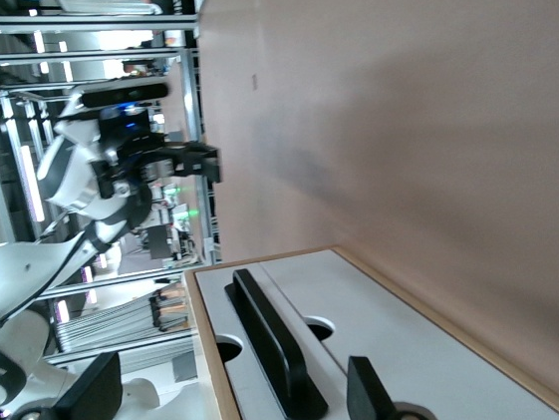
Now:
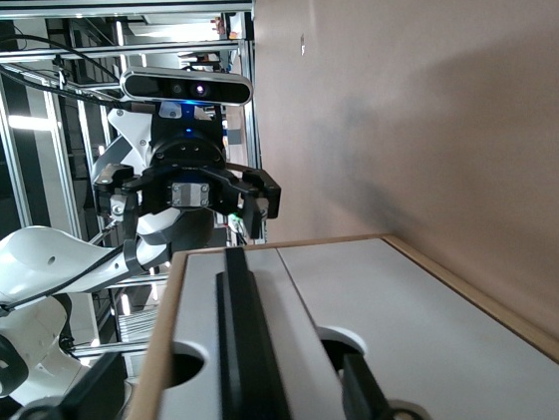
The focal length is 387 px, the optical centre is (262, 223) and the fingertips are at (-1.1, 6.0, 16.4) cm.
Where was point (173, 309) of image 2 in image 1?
[206, 314]
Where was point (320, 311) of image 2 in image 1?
[302, 307]
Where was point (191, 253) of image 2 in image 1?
[197, 271]
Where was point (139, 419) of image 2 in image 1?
[219, 376]
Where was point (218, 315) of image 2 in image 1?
[238, 315]
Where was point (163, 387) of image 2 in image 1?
[223, 361]
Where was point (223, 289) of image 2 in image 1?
[238, 298]
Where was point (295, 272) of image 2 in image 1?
[278, 281]
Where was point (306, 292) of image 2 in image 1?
[289, 294]
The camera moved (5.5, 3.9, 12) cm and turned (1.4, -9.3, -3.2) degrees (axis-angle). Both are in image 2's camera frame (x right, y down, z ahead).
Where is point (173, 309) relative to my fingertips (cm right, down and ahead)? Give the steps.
Match in image 1: (206, 314)
Lens distortion: small
Corrected for the turn = (206, 314) rotated by (-1.4, 9.3, 3.2) degrees = (264, 321)
Parallax in x = 264 - 173 = 91 px
Pixels from centre = 264 - 262 = 2 px
Depth = (focal length * move right - pixels from centre * move ahead) / parallax = (387 * 5.5 - 2 * 12) / 91 = (2128.5 - 24) / 91 = 2104.5 / 91 = 23.1 cm
Right of the camera = (x - centre x) * depth / focal length = (173 - 262) * 23.1 / 387 = -5.3 cm
Down from the camera = (y - centre y) * depth / focal length = (309 - 223) * 23.1 / 387 = 5.1 cm
Offset = (right, down, depth) - fingertips = (-5.3, 5.1, 23.1) - (-1.1, 6.0, 16.4) = (-4.2, -0.9, 6.7) cm
Is that point where the fingertips would close? no
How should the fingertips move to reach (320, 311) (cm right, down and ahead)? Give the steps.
Match in image 1: (302, 307)
Lens distortion: small
Corrected for the turn = (302, 307) rotated by (-1.4, 9.3, 3.2) degrees = (362, 324)
Parallax in x = 362 - 320 = 42 px
Pixels from centre = 362 - 262 = 100 px
Depth = (focal length * move right - pixels from centre * move ahead) / parallax = (387 * 5.5 - 100 * 12) / 42 = (2128.5 - 1200) / 42 = 928.5 / 42 = 22.1 cm
Right of the camera = (x - centre x) * depth / focal length = (320 - 262) * 22.1 / 387 = 3.3 cm
Down from the camera = (y - centre y) * depth / focal length = (311 - 223) * 22.1 / 387 = 5.0 cm
Offset = (right, down, depth) - fingertips = (3.3, 5.0, 22.1) - (-1.1, 6.0, 16.4) = (4.4, -1.0, 5.7) cm
Is that point where the fingertips would close? no
